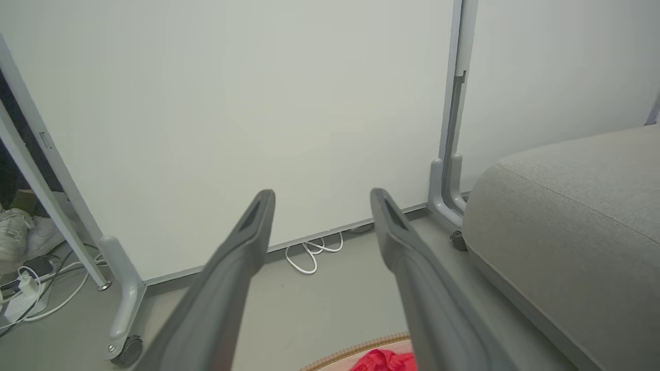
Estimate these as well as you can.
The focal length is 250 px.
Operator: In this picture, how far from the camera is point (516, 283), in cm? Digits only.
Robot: 51.9
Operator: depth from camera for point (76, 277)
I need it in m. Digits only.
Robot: 0.858
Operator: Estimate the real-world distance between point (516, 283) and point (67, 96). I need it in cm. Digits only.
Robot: 101.2
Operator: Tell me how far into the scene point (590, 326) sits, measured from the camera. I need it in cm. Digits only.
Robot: 38.0
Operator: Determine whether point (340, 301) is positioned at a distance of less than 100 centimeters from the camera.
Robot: Yes
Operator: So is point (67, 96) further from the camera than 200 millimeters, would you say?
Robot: Yes
